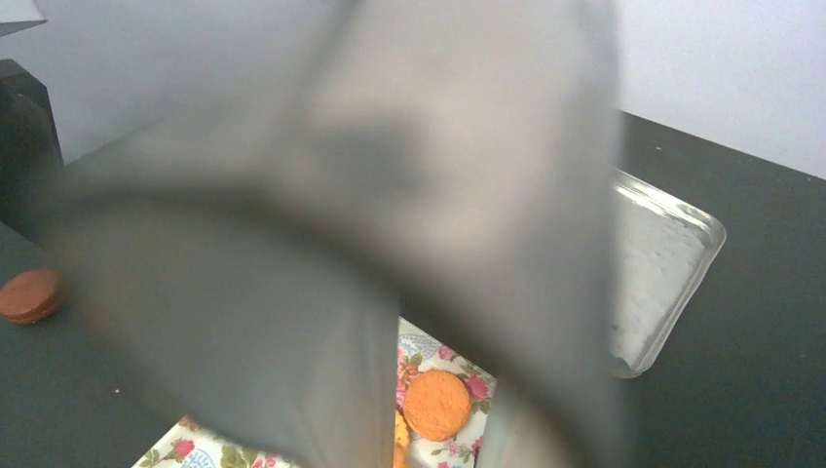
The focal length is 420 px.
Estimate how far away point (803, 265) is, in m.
0.329
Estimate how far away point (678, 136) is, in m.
0.442
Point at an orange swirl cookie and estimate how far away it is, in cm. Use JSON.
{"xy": [437, 399], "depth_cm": 26.3}
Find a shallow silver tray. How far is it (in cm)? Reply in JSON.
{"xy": [669, 234], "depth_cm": 35.0}
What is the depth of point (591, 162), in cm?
41.0
